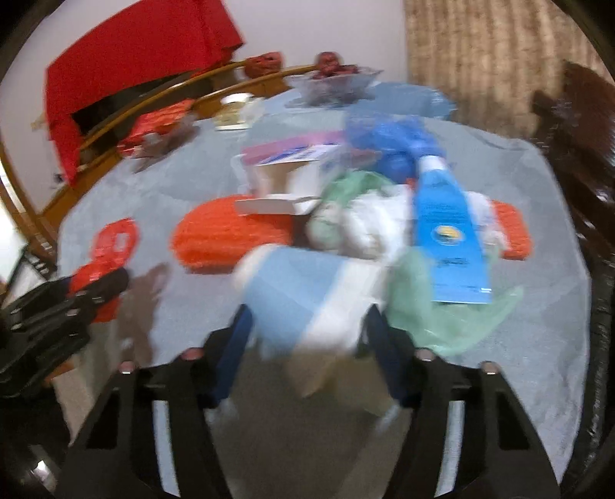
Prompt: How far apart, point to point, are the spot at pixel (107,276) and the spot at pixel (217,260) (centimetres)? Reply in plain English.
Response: Straight-line distance, the spot at pixel (107,276) to the spot at pixel (217,260): 9.0 cm.

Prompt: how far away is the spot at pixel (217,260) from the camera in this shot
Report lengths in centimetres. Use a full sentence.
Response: The spot at pixel (217,260) lies at roughly 17.8 cm from the camera.

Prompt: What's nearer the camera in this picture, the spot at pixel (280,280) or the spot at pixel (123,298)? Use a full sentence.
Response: Of the spot at pixel (280,280) and the spot at pixel (123,298), the lower depth value goes to the spot at pixel (280,280).

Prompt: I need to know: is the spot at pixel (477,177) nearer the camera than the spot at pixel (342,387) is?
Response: nope

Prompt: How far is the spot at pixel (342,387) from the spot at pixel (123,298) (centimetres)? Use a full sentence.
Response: The estimated distance from the spot at pixel (123,298) to the spot at pixel (342,387) is 23.8 cm.

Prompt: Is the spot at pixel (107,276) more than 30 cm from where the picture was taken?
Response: nope

